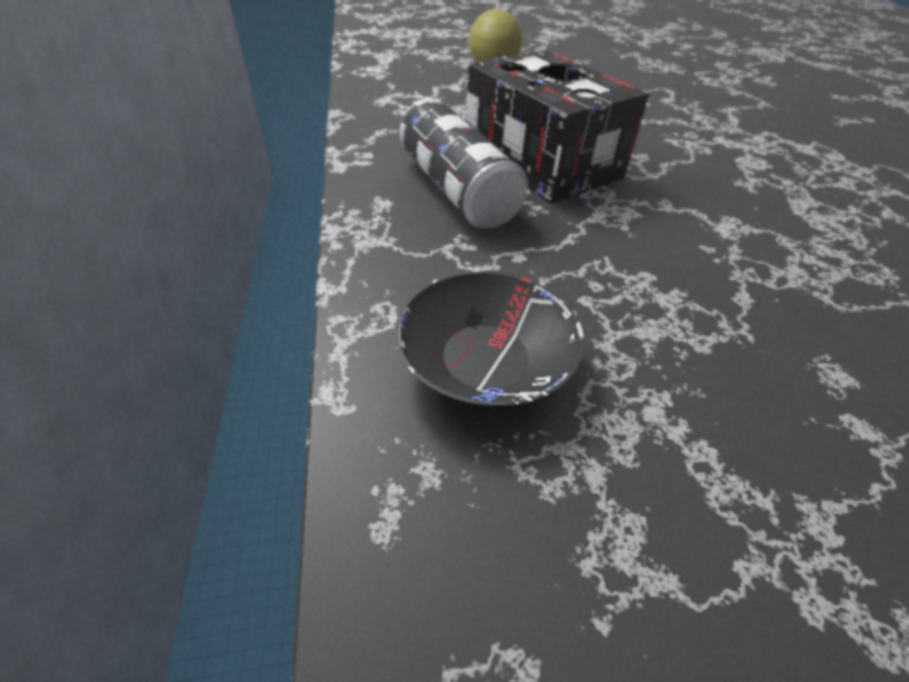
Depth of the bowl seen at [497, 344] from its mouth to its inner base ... 0.02 m
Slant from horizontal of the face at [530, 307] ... 40°
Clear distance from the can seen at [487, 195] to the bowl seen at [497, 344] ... 0.07 m
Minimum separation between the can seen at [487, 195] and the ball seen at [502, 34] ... 0.21 m
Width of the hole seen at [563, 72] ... 0.04 m
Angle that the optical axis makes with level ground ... 46°
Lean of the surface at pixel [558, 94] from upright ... 90°
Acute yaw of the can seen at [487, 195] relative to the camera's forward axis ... 28°
